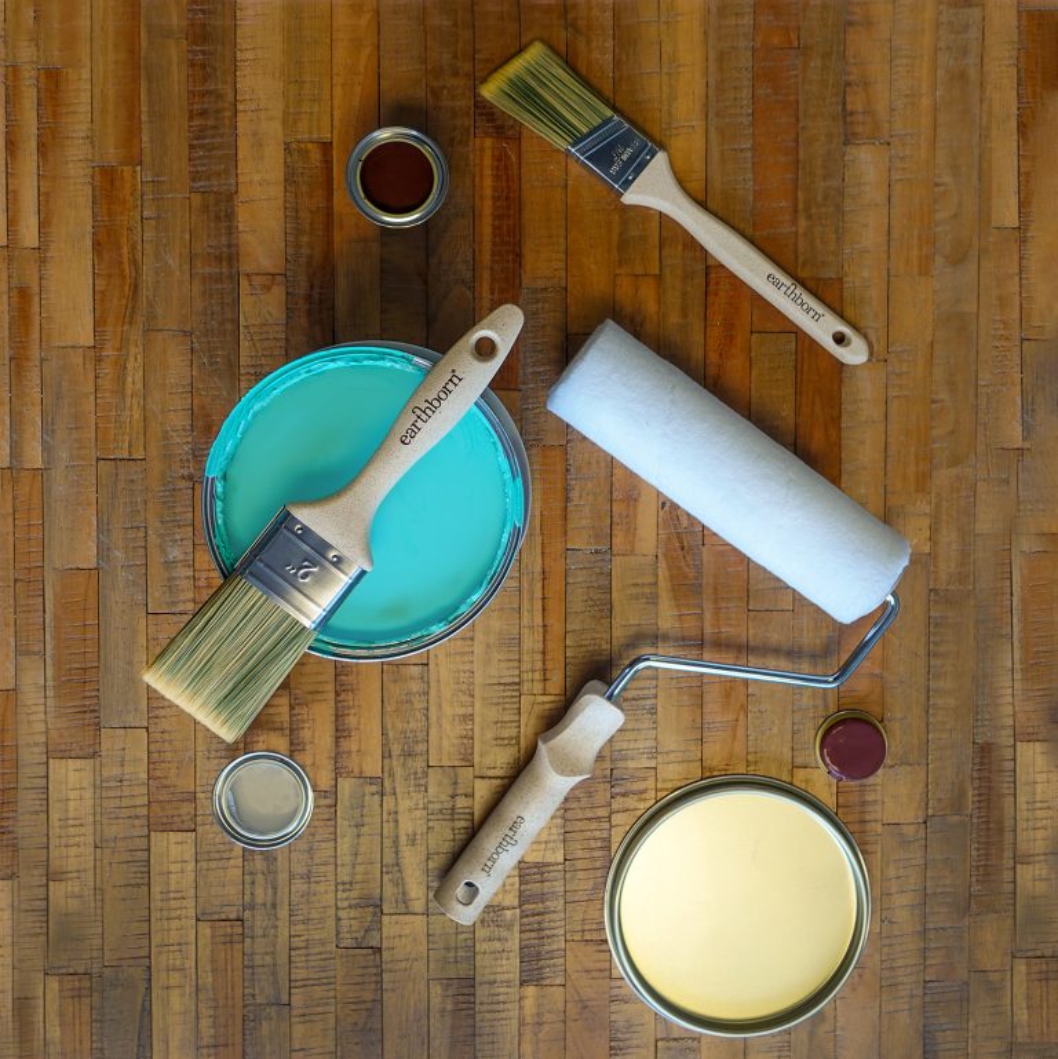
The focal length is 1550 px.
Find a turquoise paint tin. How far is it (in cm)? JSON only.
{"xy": [412, 522], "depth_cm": 86.0}
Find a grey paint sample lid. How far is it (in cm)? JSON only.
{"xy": [262, 800], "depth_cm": 92.9}
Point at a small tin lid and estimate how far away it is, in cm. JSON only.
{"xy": [397, 176], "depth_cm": 90.6}
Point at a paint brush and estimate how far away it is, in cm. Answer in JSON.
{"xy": [313, 554], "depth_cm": 82.7}
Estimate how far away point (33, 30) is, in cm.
92.1
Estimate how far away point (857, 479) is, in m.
0.93
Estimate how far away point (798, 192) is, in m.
0.92
